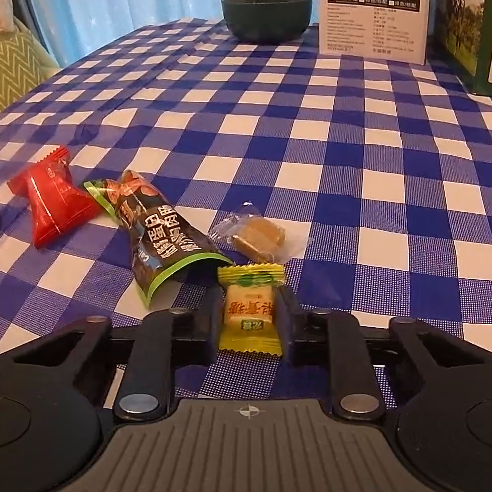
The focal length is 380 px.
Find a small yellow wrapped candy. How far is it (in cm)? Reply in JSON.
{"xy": [250, 312], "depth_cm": 13.5}
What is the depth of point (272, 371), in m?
0.14
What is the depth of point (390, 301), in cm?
16.8
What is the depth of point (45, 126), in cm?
33.7
